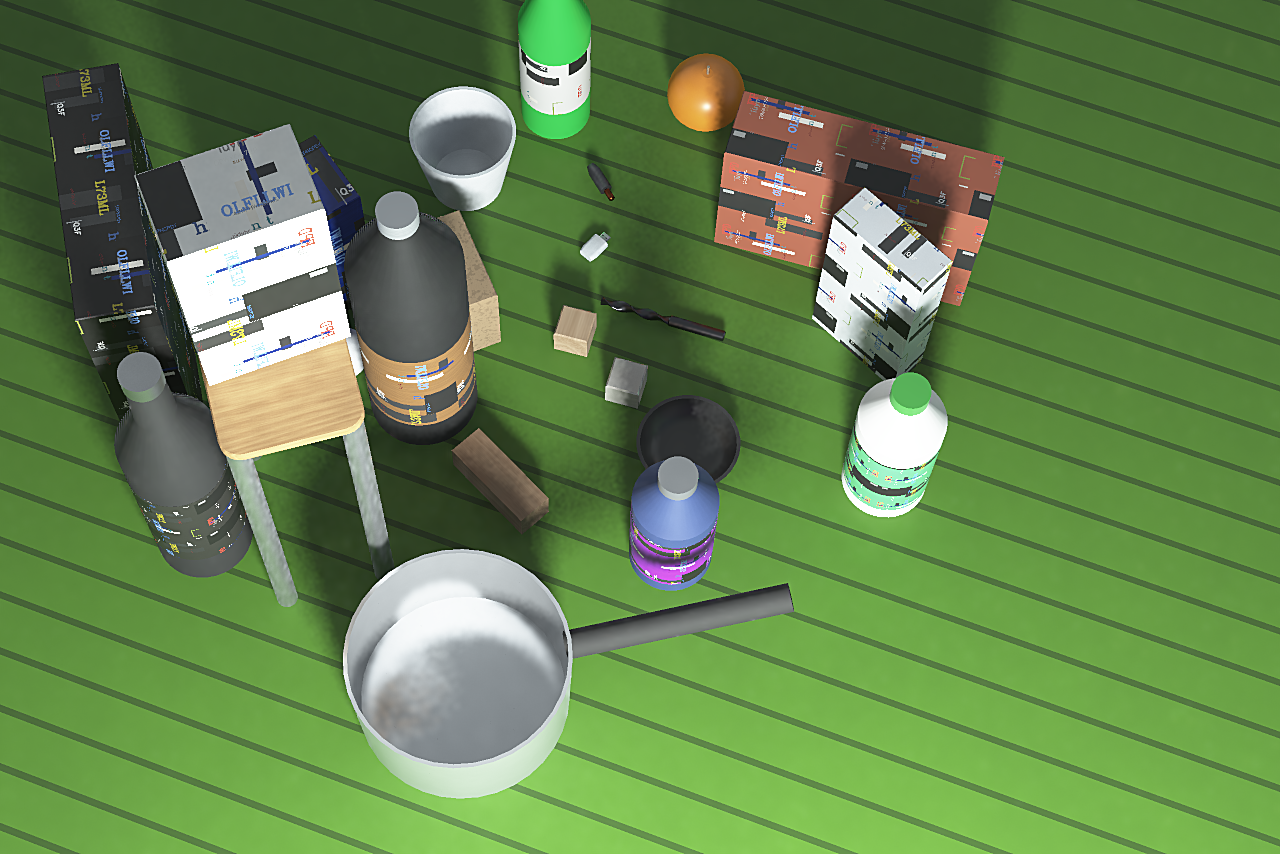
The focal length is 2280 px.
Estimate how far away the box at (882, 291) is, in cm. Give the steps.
Actual span: about 11.1 cm
Edges: (828, 245), (930, 331)
Span in pixels = sqrt((930 - 828)^2 + (331 - 245)^2) = 133 px
Distance from the camera = focal length * actual span / span in pixels = 2280 * 11.1 / 133 = 190.3 cm
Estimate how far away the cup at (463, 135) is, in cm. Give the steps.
Actual span: about 9.9 cm
Edges: (441, 91), (495, 197)
Span in pixels = sqrt((495 - 441)^2 + (197 - 91)^2) = 119 px
Distance from the camera = focal length * actual span / span in pixels = 2280 * 9.9 / 119 = 189.7 cm
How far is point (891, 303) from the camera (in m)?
1.78
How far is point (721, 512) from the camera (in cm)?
184.4
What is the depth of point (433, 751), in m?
1.75
